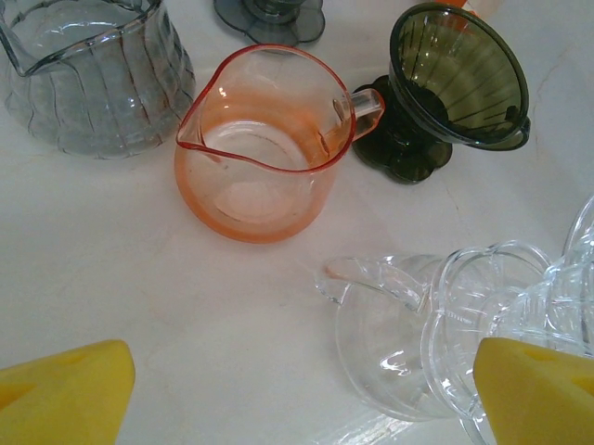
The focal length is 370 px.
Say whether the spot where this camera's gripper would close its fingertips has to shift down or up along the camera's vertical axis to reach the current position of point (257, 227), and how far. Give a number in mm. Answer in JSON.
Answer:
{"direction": "up", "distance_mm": 31}

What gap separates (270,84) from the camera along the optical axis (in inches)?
8.70

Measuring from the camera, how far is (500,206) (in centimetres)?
32.3

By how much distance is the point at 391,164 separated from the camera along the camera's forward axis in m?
0.283

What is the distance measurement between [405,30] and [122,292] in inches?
9.53

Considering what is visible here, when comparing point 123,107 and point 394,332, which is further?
point 394,332

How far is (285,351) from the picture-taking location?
23.0 cm

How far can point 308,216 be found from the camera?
0.258m

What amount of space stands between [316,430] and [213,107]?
8.30 inches

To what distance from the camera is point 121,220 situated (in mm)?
222

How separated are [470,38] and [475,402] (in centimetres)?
23.7

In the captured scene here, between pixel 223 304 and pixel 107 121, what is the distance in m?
0.124

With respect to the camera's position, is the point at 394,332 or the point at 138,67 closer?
the point at 138,67

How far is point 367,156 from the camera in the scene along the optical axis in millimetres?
283

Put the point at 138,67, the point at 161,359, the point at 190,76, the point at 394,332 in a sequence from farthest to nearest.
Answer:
1. the point at 394,332
2. the point at 190,76
3. the point at 161,359
4. the point at 138,67

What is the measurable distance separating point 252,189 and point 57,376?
18.6cm

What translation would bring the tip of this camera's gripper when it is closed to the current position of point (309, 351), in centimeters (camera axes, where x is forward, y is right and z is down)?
(14.1, 0.6, 4.9)

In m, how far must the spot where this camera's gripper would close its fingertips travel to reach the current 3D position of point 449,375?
0.094

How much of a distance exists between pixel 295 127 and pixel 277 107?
0.023 metres

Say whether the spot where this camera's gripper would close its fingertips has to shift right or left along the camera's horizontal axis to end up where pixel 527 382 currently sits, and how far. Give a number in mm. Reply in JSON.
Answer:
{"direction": "right", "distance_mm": 45}

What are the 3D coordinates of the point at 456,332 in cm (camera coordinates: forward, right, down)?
(16.1, 7.1, 4.9)

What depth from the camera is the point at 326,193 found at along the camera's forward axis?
0.886 ft

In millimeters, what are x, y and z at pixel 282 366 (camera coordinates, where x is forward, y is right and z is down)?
(227, -9, 90)

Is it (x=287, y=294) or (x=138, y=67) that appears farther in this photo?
(x=287, y=294)

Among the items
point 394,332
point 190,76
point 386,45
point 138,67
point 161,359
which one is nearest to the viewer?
point 138,67

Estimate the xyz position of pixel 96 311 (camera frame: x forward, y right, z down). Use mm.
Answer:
(204, -113, 51)

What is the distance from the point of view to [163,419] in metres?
0.199
